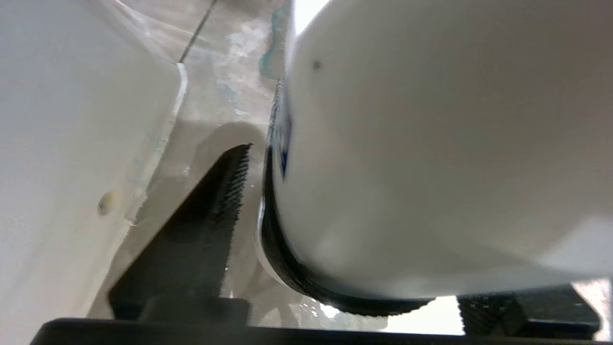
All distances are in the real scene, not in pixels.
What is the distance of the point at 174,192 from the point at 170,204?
0.037 ft

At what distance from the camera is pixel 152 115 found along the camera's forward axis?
10.11 inches

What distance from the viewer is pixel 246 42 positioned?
0.316 meters

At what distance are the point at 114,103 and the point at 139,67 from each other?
3.6cm

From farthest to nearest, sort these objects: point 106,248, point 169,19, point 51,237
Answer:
1. point 169,19
2. point 106,248
3. point 51,237

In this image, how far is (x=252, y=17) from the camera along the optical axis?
32.4 cm

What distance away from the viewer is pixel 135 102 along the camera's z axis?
9.14 inches

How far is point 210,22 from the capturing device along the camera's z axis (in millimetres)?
315

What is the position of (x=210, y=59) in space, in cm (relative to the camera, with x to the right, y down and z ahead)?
(-9.8, -11.1, 30.4)

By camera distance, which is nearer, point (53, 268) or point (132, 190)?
point (53, 268)

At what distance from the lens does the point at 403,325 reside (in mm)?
255

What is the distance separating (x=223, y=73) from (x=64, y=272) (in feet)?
0.685

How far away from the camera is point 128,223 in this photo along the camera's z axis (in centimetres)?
25.1

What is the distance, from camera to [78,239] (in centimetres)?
20.7

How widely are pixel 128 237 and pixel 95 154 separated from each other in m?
0.081

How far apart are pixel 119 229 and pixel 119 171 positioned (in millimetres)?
50

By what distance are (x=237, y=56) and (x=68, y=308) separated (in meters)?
0.255

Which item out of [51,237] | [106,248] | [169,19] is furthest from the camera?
[169,19]

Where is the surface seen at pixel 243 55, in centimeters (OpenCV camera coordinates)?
(-6.6, -11.6, 31.1)

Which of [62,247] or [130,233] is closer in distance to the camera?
[62,247]

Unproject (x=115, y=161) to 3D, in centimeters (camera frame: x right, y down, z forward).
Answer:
(-14.2, -0.7, 22.3)

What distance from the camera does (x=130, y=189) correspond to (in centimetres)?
24.7
